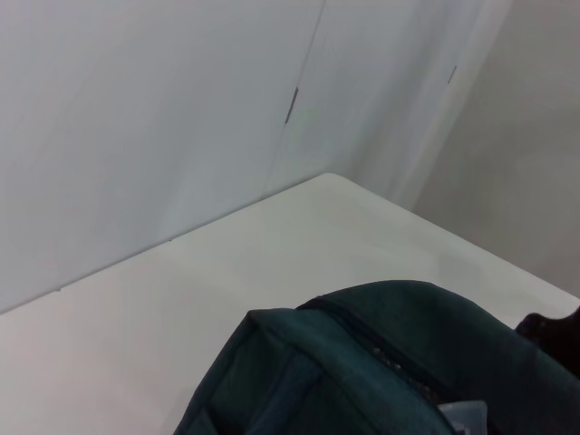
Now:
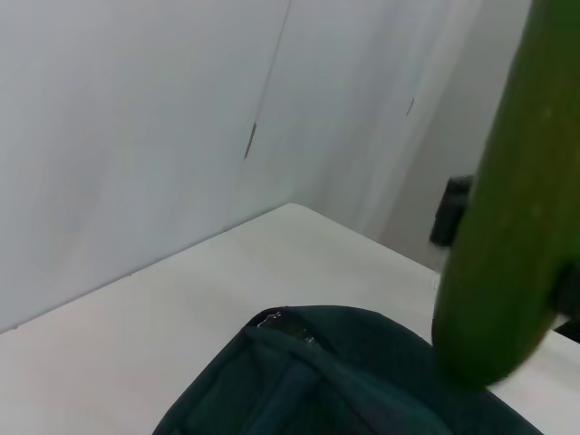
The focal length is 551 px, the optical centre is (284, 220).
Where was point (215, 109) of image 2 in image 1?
[257, 71]
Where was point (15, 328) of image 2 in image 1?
[58, 290]
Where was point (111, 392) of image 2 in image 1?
[152, 357]
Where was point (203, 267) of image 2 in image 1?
[241, 235]
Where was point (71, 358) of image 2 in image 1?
[113, 322]
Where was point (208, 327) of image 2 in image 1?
[248, 296]
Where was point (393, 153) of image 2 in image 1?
[432, 124]
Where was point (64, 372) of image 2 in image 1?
[107, 335]
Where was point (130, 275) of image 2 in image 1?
[169, 241]
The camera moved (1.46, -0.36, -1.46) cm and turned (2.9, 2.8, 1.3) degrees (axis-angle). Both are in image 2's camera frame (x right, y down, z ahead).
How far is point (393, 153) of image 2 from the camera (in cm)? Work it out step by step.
In image 1: (432, 124)
Lens distortion: small
Corrected for the turn = (432, 124) rotated by (-2.9, -2.8, -1.3) degrees = (401, 151)
Parallax in x = 401 - 393 = 8 px, too small to triangulate
Estimated depth: about 143.3 cm
